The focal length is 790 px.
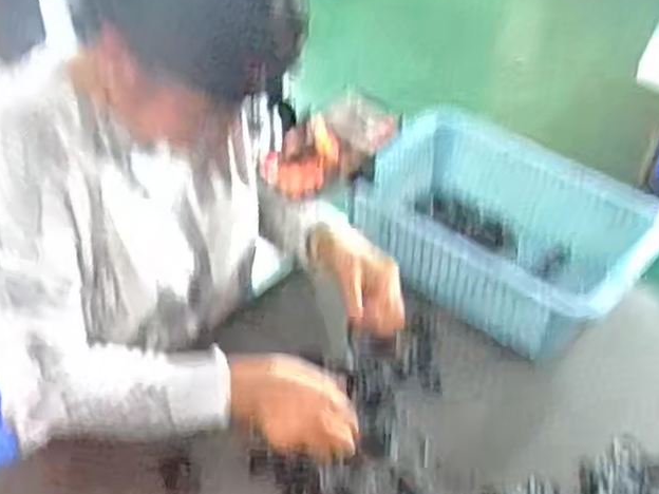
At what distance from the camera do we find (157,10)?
0.688 meters

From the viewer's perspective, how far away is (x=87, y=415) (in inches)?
30.31

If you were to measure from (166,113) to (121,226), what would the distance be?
139 millimetres

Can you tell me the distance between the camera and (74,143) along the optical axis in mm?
767

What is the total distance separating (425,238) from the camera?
1.044m

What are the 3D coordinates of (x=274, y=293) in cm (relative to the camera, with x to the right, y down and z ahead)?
(-7.3, 6.2, 104.4)

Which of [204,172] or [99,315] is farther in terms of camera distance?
[204,172]

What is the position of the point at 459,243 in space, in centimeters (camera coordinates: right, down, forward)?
(16.7, -0.5, 102.1)

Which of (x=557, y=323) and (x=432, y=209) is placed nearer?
(x=557, y=323)

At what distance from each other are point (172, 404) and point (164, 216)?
21.3 cm

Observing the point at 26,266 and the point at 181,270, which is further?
the point at 181,270

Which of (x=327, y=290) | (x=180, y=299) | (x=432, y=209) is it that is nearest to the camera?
(x=180, y=299)

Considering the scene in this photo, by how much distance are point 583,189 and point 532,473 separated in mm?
459

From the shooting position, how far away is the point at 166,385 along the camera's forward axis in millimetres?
793

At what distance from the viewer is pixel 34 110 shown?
745mm

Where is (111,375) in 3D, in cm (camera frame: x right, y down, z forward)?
(-21.9, 12.9, 78.9)

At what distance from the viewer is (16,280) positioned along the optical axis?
0.751m

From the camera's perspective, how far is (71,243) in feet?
2.538

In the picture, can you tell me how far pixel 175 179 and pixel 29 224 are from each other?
19.0cm

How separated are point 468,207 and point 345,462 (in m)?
0.551

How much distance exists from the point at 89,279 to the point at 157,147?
6.57 inches

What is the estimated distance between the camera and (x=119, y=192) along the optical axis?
0.823 m

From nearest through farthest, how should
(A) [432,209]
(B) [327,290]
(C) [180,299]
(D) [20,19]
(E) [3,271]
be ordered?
(E) [3,271]
(C) [180,299]
(B) [327,290]
(A) [432,209]
(D) [20,19]
